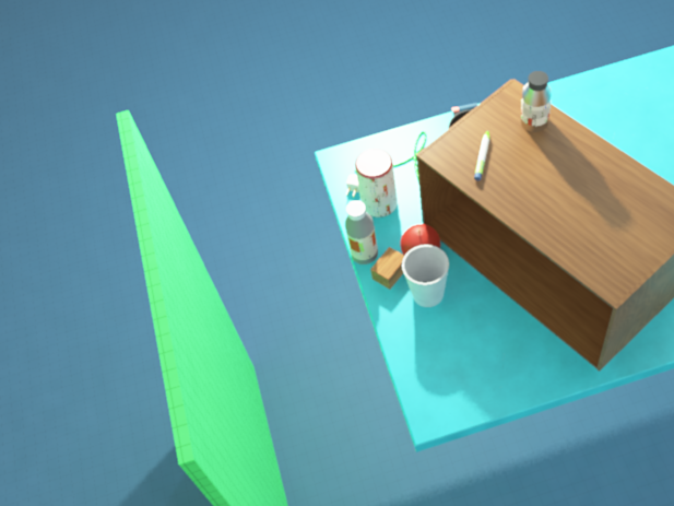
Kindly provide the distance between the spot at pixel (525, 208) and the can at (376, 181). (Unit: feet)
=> 0.9
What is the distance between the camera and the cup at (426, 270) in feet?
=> 4.8
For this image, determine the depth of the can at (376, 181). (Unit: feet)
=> 4.9
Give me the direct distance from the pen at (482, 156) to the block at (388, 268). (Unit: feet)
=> 0.8
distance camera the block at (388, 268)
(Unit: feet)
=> 4.9
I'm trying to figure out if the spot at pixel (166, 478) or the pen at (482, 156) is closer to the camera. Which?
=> pen at (482, 156)
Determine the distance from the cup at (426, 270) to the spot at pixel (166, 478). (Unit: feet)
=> 3.5
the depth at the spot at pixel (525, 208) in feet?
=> 4.3
